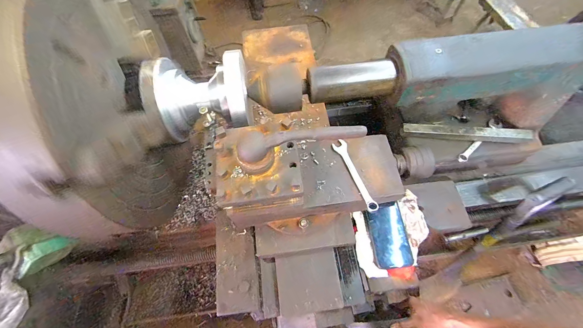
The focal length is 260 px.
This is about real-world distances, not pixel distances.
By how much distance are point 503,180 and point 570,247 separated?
97.6 cm

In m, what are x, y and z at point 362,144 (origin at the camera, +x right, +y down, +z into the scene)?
(0.141, -0.038, 0.511)

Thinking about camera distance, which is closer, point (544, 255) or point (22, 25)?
point (22, 25)

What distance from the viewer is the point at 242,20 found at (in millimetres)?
2172

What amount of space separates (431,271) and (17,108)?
5.485ft

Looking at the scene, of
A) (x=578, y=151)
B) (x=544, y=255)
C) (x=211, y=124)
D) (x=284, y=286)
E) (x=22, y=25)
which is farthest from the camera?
(x=544, y=255)

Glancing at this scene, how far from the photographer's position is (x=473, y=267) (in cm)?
138.4

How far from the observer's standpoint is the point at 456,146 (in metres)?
0.64

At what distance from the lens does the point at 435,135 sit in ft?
2.09

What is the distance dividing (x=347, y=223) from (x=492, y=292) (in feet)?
4.46

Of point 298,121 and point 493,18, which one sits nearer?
point 298,121

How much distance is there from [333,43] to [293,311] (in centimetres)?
209.3

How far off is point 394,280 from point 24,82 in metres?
0.68

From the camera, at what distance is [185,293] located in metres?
0.98

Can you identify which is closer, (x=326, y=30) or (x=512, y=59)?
(x=512, y=59)

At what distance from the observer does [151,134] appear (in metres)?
0.44

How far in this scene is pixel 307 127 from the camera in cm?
65.3

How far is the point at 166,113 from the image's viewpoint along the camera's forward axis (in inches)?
18.45

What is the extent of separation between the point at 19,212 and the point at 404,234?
0.68 m

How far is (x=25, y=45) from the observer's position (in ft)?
0.95

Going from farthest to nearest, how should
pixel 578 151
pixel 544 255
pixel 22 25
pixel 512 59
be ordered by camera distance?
pixel 544 255 → pixel 578 151 → pixel 512 59 → pixel 22 25

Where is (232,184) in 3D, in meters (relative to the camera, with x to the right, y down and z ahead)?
(-0.095, 0.032, 0.409)

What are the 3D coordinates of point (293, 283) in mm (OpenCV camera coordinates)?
(4, 246, 526)
